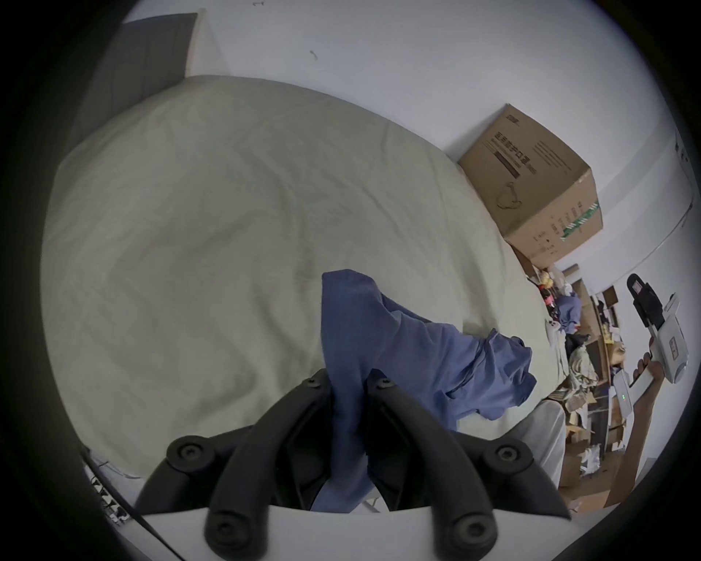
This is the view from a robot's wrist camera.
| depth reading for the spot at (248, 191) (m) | 0.255 |
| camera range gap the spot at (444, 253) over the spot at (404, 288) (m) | 0.094 |
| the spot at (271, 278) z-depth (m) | 0.216 |
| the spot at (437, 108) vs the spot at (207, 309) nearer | spot at (207, 309) |
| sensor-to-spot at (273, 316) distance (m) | 0.199 |
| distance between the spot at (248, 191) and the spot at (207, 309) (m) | 0.178 |
